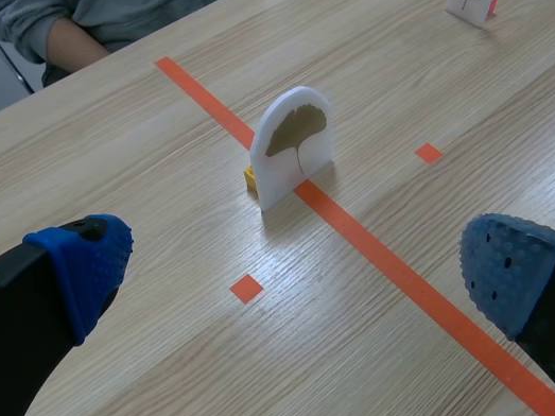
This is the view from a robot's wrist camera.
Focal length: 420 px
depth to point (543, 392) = 27.8 cm
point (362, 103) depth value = 45.5 cm
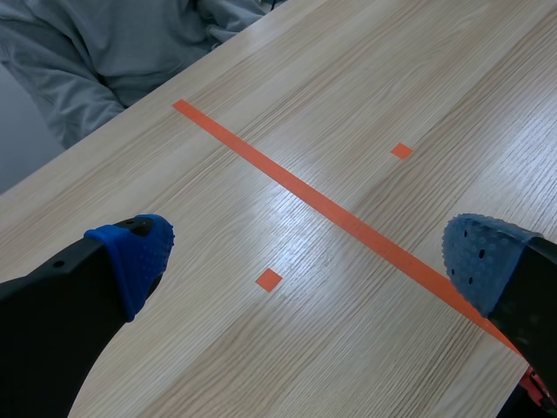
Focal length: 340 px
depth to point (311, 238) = 36.1 cm
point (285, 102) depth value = 49.0 cm
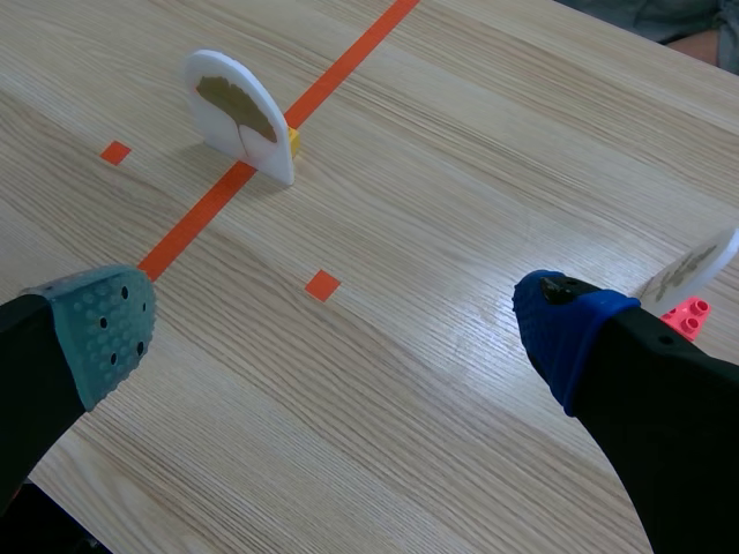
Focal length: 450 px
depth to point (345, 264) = 34.5 cm
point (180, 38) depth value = 44.0 cm
